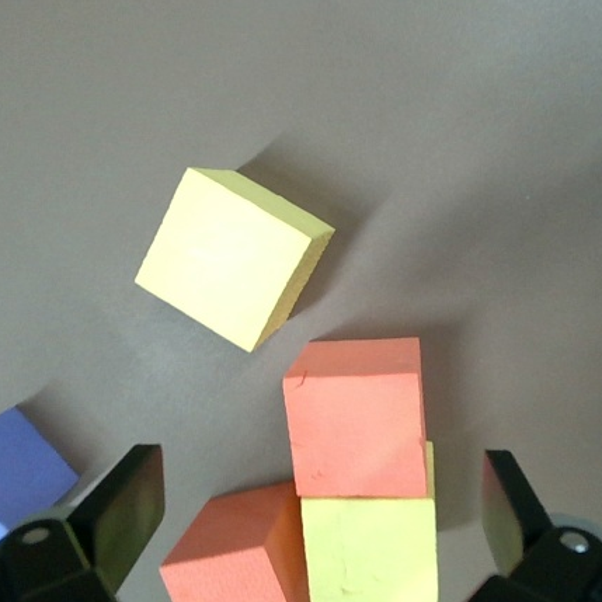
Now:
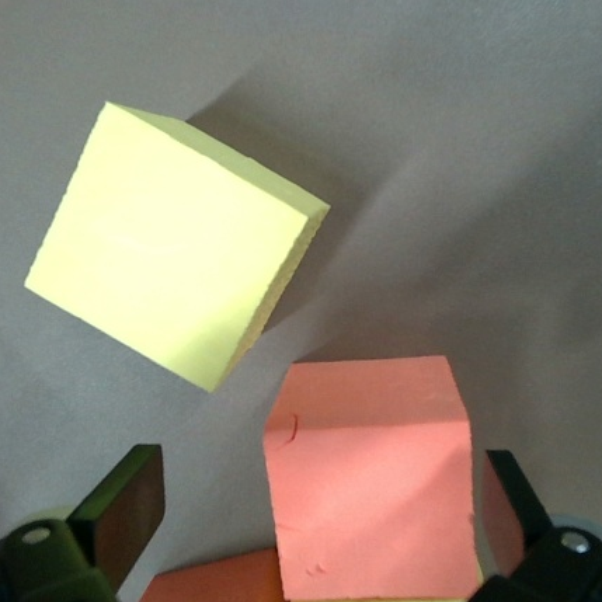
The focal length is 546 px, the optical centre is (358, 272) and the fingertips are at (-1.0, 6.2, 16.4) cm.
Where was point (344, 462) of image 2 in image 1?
[337, 400]
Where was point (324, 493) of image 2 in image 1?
[324, 421]
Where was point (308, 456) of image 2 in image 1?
[312, 396]
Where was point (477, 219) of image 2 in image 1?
[439, 238]
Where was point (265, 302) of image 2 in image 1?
[286, 295]
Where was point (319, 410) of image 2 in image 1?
[322, 367]
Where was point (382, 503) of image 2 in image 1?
[362, 429]
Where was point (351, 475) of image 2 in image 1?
[341, 409]
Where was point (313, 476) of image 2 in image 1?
[316, 409]
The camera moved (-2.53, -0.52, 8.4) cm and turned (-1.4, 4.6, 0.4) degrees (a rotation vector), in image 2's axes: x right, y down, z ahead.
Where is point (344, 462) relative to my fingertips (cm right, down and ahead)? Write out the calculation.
Match in image 1: (337, 400)
Lens distortion: small
With the camera's turn undone = (337, 400) rotated by (1.4, -4.6, -0.4) degrees = (294, 387)
Disparity in y = 387 - 462 = -75 px
Pixels from centre = 387 - 272 = 115 px
Depth = (focal length * move down - pixels from centre * move ahead) / disparity = (546 * (-0.52) - 115 * 8.4) / (-75) = (-283.92 - 966) / (-75) = -1249.92 / (-75) = 16.7 cm
Right of the camera = (x - centre x) * depth / focal length = (344 - 358) * 16.7 / 546 = -0.4 cm
Down from the camera = (y - centre y) * depth / focal length = (462 - 272) * 16.7 / 546 = 5.8 cm
Offset = (right, down, depth) - fingertips = (-0.4, 5.8, 16.7) - (-1.0, 6.2, 16.4) = (0.6, -0.4, 0.3) cm
Between the fingers? yes
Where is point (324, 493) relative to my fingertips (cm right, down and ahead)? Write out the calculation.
Match in image 1: (324, 421)
Lens distortion: small
With the camera's turn undone = (324, 421) rotated by (1.4, -4.6, -0.4) degrees = (281, 408)
Disparity in y = 408 - 493 = -85 px
Pixels from centre = 408 - 272 = 136 px
Depth = (focal length * move down - pixels from centre * move ahead) / disparity = (546 * (-0.52) - 136 * 8.4) / (-85) = (-283.92 - 1142.4) / (-85) = -1426.32 / (-85) = 16.8 cm
Right of the camera = (x - centre x) * depth / focal length = (324 - 358) * 16.8 / 546 = -1.0 cm
Down from the camera = (y - centre y) * depth / focal length = (493 - 272) * 16.8 / 546 = 6.8 cm
Offset = (right, down, depth) - fingertips = (-1.0, 6.8, 16.8) - (-1.0, 6.2, 16.4) = (0.0, 0.6, 0.4) cm
Between the fingers? yes
